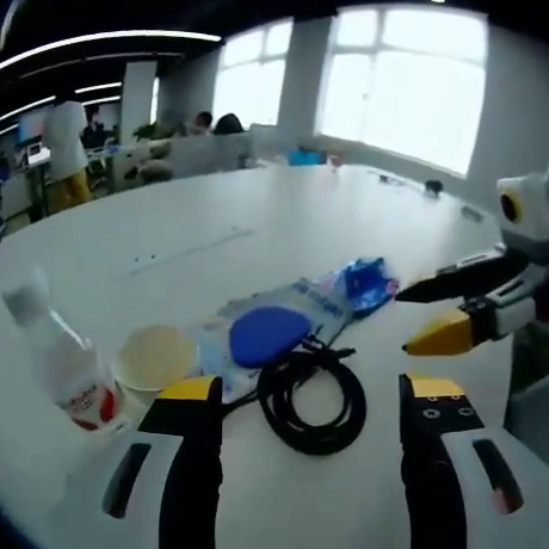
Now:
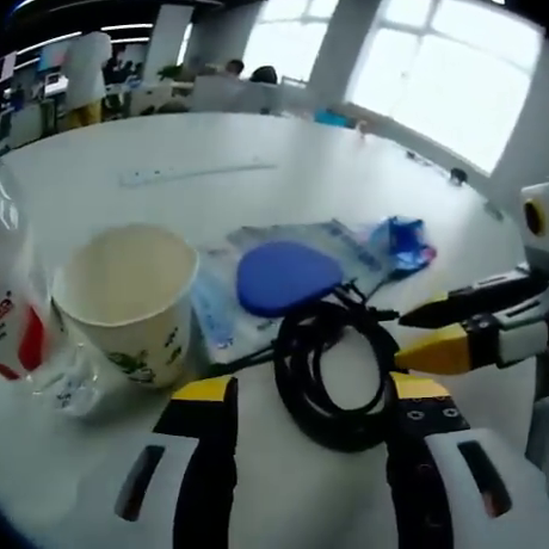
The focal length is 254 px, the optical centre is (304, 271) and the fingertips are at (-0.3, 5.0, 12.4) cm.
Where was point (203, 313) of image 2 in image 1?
[208, 371]
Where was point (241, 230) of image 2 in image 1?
[229, 305]
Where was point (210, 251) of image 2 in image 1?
[206, 326]
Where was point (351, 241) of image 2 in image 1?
[317, 295]
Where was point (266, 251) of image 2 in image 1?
[250, 317]
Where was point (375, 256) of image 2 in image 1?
[337, 304]
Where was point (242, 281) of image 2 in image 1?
[234, 343]
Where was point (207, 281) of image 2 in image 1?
[207, 348]
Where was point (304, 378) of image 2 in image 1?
[282, 407]
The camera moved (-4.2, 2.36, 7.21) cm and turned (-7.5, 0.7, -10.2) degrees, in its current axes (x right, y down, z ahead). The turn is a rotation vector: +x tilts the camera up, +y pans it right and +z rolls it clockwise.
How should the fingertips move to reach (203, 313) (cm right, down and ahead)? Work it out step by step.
Same point in image 1: (208, 371)
Lens distortion: too large to triangulate
Depth by eye ≈ 16.1 cm
Right of the camera ≈ -6.8 cm
Down from the camera ≈ 2.8 cm
Offset = (right, down, depth) - fingertips = (-6.8, 2.8, 16.1) - (-0.3, 5.0, 12.4) = (-6.5, -2.2, 3.7) cm
Between the fingers? no
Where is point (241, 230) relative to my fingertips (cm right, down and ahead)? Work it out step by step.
Same point in image 1: (229, 305)
Lens distortion: small
Corrected for the turn = (229, 305) rotated by (7.5, -0.7, 10.2) degrees = (224, 258)
Parallax in y = 258 - 230 = 28 px
Pixels from centre = 258 - 271 = -13 px
Depth = (focal length × move down - pixels from centre × move ahead) / parallax = (254 × 2.36 - (-13) × 7.21) / 28 = (599.44 - (-93.73)) / 28 = 693.17 / 28 = 24.8 cm
Right of the camera ≈ -6.3 cm
Down from the camera ≈ -4.1 cm
Offset = (right, down, depth) - fingertips = (-6.3, -4.1, 24.8) - (-0.3, 5.0, 12.4) = (-6.0, -9.1, 12.4) cm
Between the fingers? no
